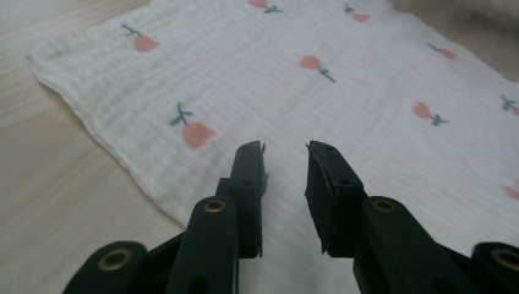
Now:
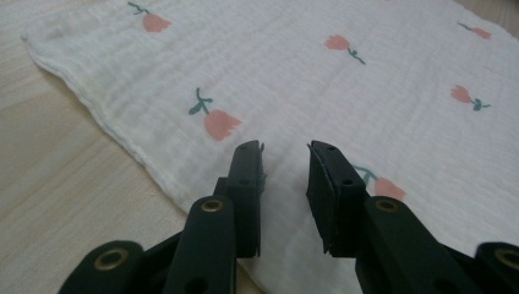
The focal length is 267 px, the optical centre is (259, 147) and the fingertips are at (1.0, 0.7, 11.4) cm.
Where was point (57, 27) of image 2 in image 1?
[57, 47]
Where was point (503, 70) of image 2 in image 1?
[464, 88]
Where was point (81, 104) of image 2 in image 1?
[75, 116]
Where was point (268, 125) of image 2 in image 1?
[241, 136]
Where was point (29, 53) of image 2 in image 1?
[32, 72]
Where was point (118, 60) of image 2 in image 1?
[109, 77]
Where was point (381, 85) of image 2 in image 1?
[347, 101]
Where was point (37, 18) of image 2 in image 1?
[39, 40]
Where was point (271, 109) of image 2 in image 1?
[244, 122]
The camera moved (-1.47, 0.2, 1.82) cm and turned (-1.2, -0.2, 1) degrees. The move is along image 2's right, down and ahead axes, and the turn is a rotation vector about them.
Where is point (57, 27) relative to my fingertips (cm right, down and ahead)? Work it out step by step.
Same point in image 1: (57, 47)
Lens distortion: small
With the camera's turn undone = (57, 47) rotated by (1.2, 0.2, -1) degrees = (55, 44)
Shift in y = 44 − 27 = 17 px
Pixels from centre = 44 − 147 = -103 px
Depth = (focal length × move down − pixels from centre × move ahead) ÷ shift = (267 × 0.2 − (-103) × 1.82) ÷ 17 = (53.4 − (-187.46)) ÷ 17 = 240.86 ÷ 17 = 14.2 cm
Right of the camera = (x − centre x) × depth ÷ focal length = (57 − 259) × 14.2 ÷ 267 = -10.7 cm
Down from the camera = (y − centre y) × depth ÷ focal length = (27 − 147) × 14.2 ÷ 267 = -6.4 cm
Offset = (right, down, depth) − fingertips = (-10.7, -6.4, 14.2) − (1.0, 0.7, 11.4) = (-11.7, -7.1, 2.8) cm
Is that point where the fingertips would close? no
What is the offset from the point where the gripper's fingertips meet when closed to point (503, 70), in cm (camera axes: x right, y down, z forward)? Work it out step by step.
Same point in image 1: (464, 88)
Lens distortion: small
With the camera's turn undone = (464, 88) rotated by (1.2, 0.2, -1) degrees = (465, 78)
Shift in x = 465 − 503 = -38 px
Pixels from centre = 465 − 259 = 206 px
Depth = (focal length × move right − pixels from centre × move ahead) ÷ shift = (267 × (-1.47) − 206 × 1.82) ÷ (-38) = (-392.49 − 374.92) ÷ (-38) = -767.41 ÷ (-38) = 20.2 cm
Right of the camera ≈ 18.7 cm
Down from the camera ≈ -5.9 cm
Offset = (right, down, depth) − fingertips = (18.7, -5.9, 20.2) − (1.0, 0.7, 11.4) = (17.7, -6.6, 8.8) cm
Is that point where the fingertips would close? no
